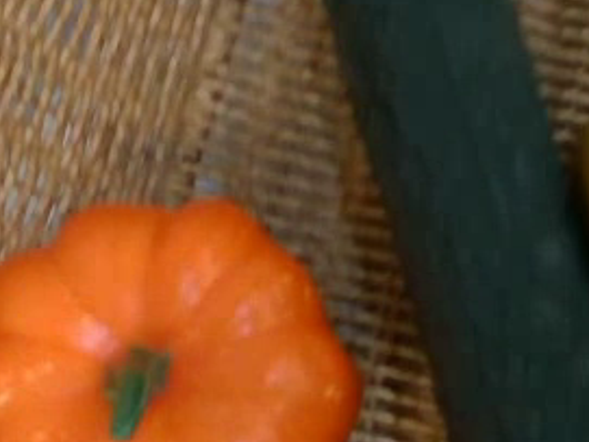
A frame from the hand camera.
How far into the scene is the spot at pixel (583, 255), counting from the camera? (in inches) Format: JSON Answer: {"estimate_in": 9.3}
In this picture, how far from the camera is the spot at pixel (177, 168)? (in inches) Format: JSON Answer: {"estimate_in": 12.3}
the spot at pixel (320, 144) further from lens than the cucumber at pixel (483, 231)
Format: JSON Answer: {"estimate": true}
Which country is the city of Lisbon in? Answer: Portugal
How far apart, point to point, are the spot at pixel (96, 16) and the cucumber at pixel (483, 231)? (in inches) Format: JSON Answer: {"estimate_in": 4.6}
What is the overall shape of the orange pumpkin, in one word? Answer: Round
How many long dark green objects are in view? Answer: Just one
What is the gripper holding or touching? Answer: No gripper is visible, and nothing can be seen being held or touched.
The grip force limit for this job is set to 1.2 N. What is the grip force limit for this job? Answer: The grip force limit is 1.2 N.
